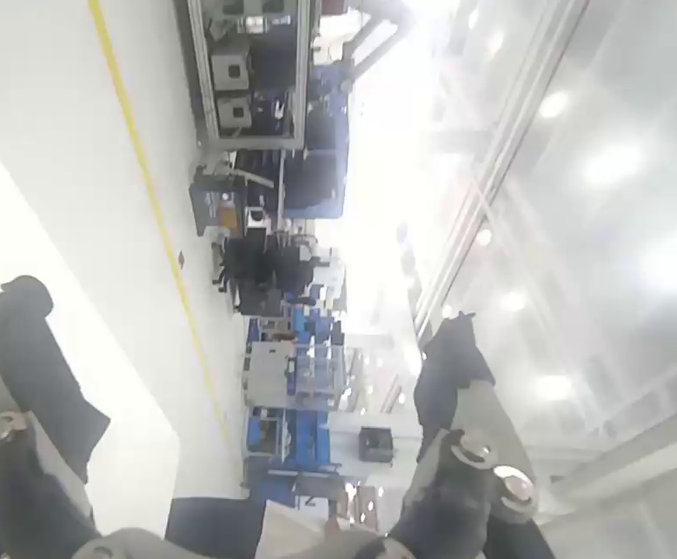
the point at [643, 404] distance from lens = 4.48 m.
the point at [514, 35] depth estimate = 5.76 m.
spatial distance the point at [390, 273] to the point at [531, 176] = 2.28 m.
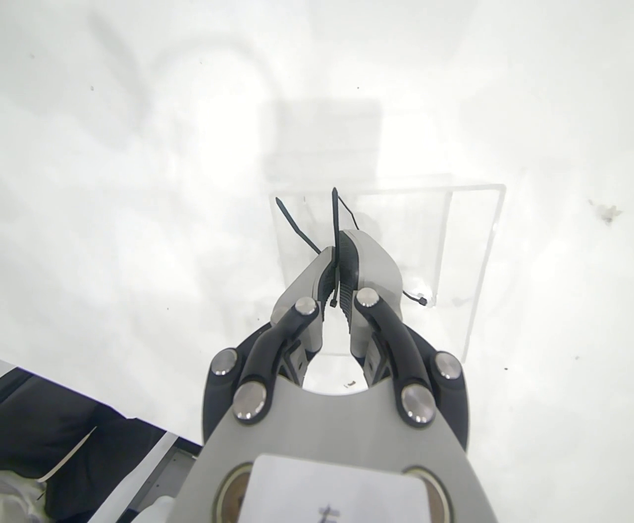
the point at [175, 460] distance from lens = 0.51 m.
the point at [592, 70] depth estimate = 0.10 m.
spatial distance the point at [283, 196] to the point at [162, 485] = 0.70 m.
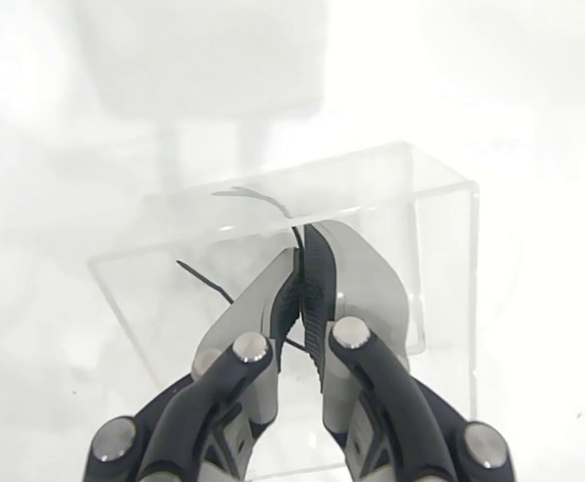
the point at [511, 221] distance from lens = 0.13 m.
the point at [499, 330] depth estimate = 0.15 m.
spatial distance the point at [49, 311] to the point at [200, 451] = 0.12 m.
